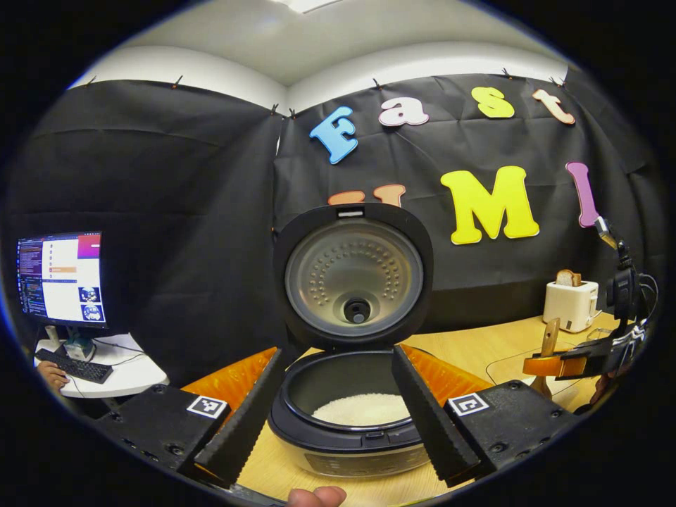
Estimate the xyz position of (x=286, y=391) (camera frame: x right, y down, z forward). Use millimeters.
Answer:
(-58, 176, 203)

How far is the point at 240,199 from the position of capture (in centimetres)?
86.7

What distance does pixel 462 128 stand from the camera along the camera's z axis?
636 mm

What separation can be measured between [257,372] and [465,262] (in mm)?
720

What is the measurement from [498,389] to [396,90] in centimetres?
119.4

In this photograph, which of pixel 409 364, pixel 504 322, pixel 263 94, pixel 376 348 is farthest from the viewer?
pixel 263 94

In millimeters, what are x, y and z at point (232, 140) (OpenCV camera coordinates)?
(-481, -585, 820)

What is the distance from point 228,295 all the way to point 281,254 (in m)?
0.65

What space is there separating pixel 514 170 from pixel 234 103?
1.26m

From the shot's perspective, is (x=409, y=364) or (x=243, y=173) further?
(x=243, y=173)

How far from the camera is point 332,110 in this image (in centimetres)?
92.2

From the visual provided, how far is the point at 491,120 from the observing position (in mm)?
565

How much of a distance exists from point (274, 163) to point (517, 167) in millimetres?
1074

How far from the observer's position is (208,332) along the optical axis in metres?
0.71

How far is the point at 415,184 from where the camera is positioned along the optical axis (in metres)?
0.75

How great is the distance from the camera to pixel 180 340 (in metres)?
0.62

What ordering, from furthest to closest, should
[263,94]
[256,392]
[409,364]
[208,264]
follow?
[263,94]
[208,264]
[409,364]
[256,392]

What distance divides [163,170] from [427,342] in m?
1.15

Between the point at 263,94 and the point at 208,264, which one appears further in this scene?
the point at 263,94

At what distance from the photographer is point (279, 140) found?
3.414 feet

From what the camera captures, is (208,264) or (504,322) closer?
(504,322)

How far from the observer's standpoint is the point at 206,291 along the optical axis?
0.74 m

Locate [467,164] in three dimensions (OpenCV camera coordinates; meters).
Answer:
(0.455, -0.358, 0.635)
